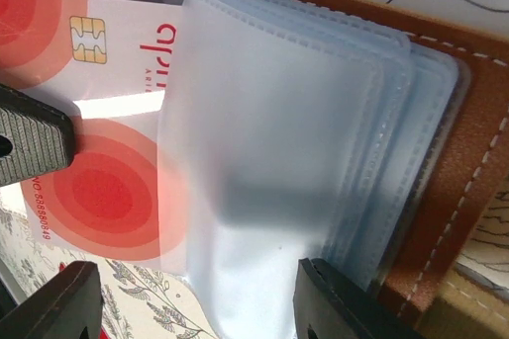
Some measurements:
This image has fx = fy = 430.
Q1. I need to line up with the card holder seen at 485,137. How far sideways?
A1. Just about 4.2 centimeters to the right.

